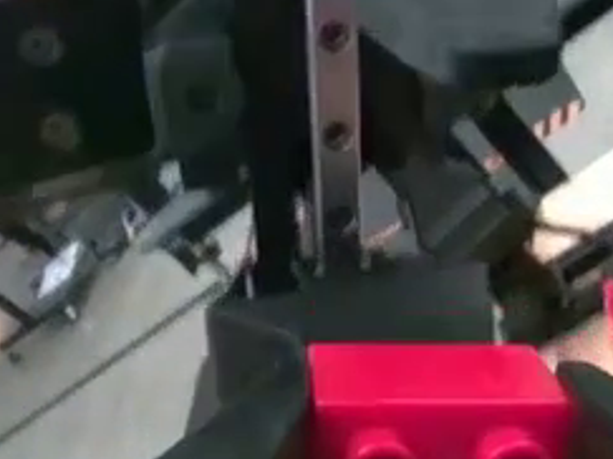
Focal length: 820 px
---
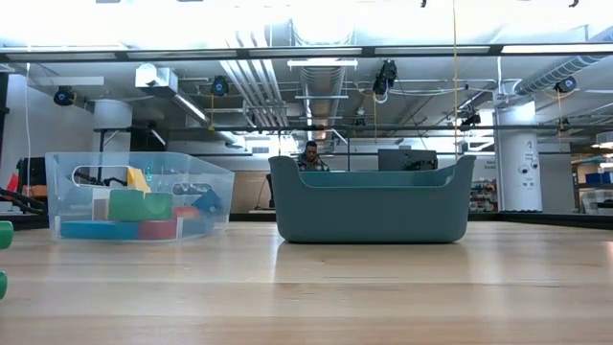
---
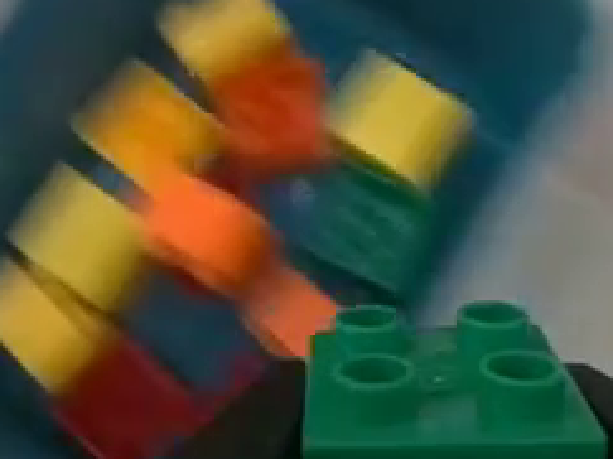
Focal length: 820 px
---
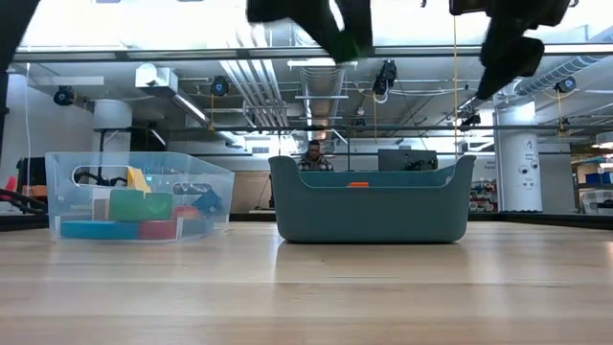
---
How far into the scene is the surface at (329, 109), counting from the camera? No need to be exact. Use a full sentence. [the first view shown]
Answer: Measured from the camera, the surface at (329, 109) is 16 cm away.
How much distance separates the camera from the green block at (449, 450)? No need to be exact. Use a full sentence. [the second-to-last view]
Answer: From where the picture was taken, the green block at (449, 450) is about 8 cm away.
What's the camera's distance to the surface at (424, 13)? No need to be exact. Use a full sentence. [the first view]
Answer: The distance from the camera to the surface at (424, 13) is 8 cm.
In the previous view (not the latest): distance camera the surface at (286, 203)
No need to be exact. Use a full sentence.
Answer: Relative to the camera, the surface at (286, 203) sits at a depth of 28 cm.
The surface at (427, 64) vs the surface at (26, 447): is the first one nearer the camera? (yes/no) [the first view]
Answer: Yes.
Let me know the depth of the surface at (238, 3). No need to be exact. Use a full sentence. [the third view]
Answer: In camera coordinates, the surface at (238, 3) has a depth of 26 cm.
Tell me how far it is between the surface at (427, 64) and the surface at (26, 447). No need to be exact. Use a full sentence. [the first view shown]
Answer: The Euclidean distance from the surface at (427, 64) to the surface at (26, 447) measures 416 cm.
